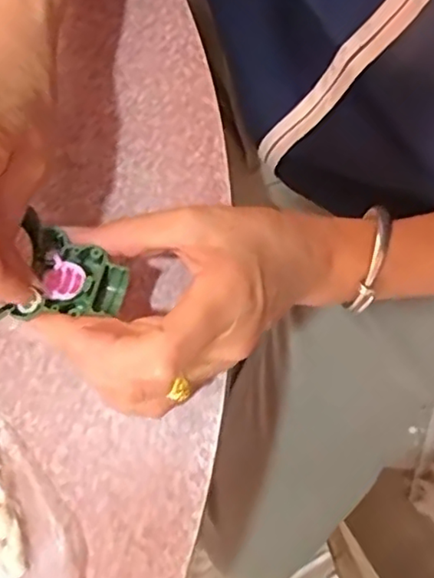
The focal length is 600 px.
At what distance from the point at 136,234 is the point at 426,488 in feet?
2.864

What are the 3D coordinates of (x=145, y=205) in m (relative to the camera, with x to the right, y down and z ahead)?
(-0.038, -0.048, 0.330)

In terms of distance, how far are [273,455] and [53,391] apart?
265 mm

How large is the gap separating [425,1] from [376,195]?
0.115 metres

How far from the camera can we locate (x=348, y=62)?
30.2 centimetres

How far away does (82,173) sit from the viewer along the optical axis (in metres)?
0.335

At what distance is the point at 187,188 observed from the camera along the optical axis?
1.083 ft

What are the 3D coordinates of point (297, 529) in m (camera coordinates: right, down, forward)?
(0.073, 0.201, 0.550)

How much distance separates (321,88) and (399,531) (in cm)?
81.7

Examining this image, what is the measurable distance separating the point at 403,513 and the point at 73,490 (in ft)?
2.588

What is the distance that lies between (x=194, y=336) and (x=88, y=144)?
0.156 m

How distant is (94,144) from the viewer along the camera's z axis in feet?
1.105

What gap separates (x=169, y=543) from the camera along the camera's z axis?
0.315 meters

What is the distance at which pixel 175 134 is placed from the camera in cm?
33.4

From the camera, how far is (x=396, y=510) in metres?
0.983

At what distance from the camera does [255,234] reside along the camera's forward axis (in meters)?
0.279

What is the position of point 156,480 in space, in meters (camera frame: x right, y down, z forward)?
(-0.028, 0.090, 0.317)

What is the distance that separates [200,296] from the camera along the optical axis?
0.803 feet
